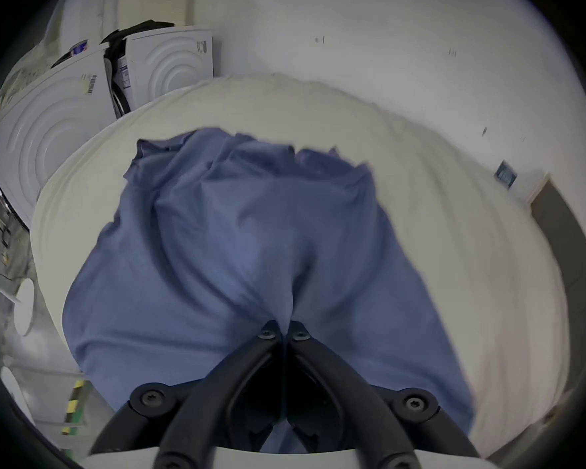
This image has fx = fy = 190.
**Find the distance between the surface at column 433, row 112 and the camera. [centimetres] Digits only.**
66.5

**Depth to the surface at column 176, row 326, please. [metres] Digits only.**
0.113

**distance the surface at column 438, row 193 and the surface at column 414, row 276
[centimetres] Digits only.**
20.3

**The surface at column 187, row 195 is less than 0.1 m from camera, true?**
no

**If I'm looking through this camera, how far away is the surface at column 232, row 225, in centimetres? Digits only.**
14.8

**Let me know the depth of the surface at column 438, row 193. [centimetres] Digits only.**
27.0

